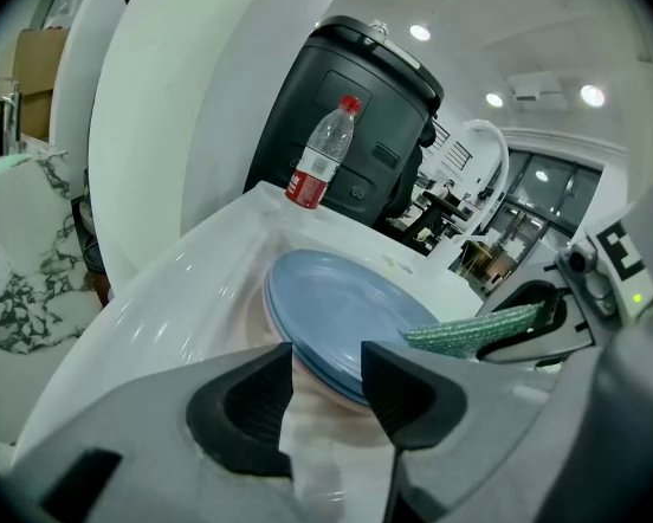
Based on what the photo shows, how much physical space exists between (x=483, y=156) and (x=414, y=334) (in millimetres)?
7585

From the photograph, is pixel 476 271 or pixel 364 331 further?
pixel 476 271

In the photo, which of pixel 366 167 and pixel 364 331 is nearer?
pixel 364 331

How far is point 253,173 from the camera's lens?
0.52 meters

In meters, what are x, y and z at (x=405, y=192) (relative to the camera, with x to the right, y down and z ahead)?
(0.465, -0.408, 0.962)

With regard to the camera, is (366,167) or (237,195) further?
(366,167)

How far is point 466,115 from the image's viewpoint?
379.8 cm

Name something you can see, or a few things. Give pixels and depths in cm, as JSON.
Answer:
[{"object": "plate", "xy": [344, 314], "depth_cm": 16.7}, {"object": "scrubber", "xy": [470, 335], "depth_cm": 11.8}]

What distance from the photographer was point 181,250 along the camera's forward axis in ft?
0.44

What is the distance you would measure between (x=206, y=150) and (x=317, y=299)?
0.23 m

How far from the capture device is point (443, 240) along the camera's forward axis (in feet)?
1.23

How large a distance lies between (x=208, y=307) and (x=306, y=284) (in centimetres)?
8.7

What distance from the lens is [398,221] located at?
973mm

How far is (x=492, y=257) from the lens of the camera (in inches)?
157.14

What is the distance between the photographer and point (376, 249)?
39.5 cm

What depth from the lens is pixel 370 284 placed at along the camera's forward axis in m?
0.21

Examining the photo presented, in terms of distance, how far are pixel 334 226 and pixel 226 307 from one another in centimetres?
27.5

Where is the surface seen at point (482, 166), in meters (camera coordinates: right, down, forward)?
(5.305, -3.215, 4.461)
